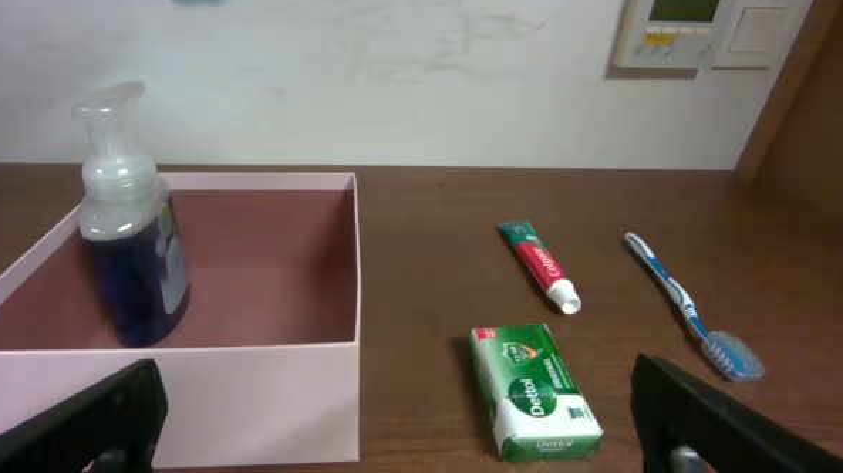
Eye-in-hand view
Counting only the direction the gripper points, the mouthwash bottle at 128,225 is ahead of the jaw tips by 18.4 cm.
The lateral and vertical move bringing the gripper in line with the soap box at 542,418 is 8.7 cm right and 13.7 cm down.
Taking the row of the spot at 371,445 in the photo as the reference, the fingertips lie above it.
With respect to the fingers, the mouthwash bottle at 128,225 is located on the left.
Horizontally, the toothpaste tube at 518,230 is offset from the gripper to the right.
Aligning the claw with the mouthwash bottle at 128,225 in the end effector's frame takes 16.1 cm left and 5.3 cm down.
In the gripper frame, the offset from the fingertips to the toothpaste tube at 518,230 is 13.1 cm right, 13.5 cm down and 34.5 cm forward.
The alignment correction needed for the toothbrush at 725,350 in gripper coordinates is 24.2 cm right and 15.2 cm down.
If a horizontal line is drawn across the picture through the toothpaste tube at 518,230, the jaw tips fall below it.
